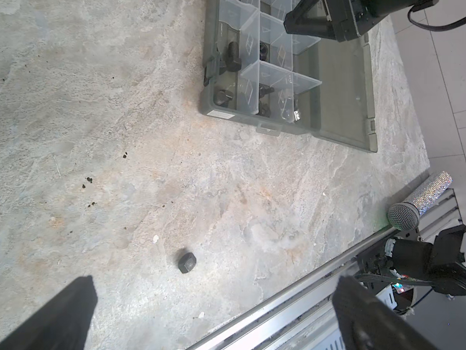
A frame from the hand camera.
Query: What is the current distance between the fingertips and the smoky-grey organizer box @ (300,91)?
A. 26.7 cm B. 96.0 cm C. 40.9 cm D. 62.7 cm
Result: C
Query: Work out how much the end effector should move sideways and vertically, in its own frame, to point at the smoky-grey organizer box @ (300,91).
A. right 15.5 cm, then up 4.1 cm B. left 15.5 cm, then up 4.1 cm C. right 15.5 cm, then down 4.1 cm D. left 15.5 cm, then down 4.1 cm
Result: C
